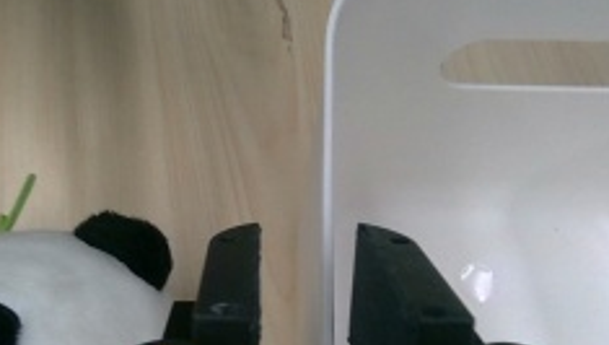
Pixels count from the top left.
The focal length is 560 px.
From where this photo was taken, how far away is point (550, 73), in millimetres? That's 331 mm.
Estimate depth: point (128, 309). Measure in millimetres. It's roughly 164 mm from the lens.
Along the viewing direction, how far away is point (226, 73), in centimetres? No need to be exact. Roughly 31 cm from the viewpoint.
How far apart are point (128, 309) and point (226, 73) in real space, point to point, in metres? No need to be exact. The distance is about 0.17 m.
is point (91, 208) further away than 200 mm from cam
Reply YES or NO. YES
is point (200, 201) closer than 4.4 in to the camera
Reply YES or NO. NO
